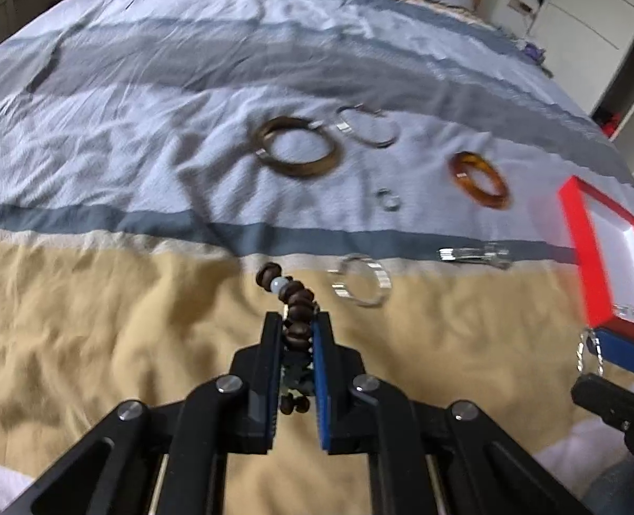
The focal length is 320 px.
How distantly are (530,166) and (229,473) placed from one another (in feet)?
1.558

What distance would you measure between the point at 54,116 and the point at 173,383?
0.305 metres

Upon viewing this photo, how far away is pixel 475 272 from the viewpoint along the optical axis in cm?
24.2

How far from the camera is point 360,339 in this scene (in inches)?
7.53

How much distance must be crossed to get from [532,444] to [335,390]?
0.691 ft

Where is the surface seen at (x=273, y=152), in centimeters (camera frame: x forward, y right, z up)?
(26.3, -3.6, 8.9)

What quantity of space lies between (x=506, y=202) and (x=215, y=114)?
31.6 cm

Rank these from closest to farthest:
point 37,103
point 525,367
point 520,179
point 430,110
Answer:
point 525,367
point 37,103
point 520,179
point 430,110

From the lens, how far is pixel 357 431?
2.67 inches

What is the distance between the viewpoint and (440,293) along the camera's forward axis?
0.224 meters

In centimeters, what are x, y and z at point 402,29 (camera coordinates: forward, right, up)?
(59.2, 20.6, 52.0)

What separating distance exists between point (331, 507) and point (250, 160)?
25.2 cm

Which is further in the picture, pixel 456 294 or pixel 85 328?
pixel 456 294

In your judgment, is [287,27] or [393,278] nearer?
[393,278]

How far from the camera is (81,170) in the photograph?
207mm

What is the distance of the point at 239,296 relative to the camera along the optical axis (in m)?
0.190

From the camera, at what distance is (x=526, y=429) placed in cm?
17.4

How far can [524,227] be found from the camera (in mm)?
293

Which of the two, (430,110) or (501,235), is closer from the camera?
(501,235)

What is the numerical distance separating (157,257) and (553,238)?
38.8 centimetres

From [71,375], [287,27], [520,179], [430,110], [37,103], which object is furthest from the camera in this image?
[287,27]

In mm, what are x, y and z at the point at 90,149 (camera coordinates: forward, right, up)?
(221, -198, 92)

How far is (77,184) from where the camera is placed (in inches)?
7.84
